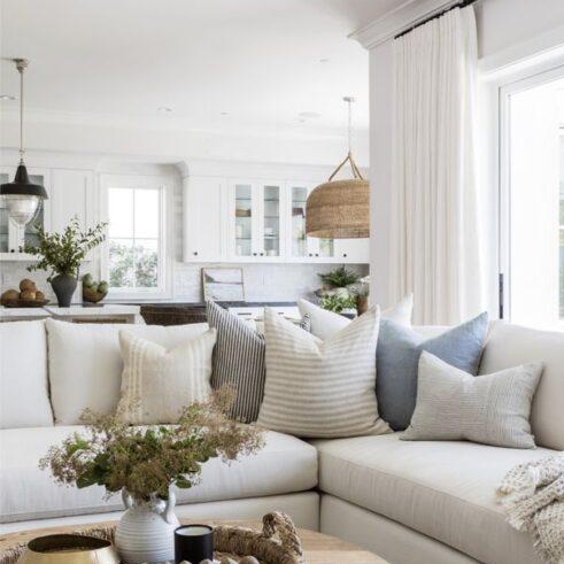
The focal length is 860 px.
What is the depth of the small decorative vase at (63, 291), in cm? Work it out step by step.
Edges: (63, 274), (63, 307)
Physical size ≈ 23.3 cm
Size in the image = 307 - 274 = 33 px
Depth = focal length · physical size / size in the image = 860 · 23.3 / 33 = 607.2 cm
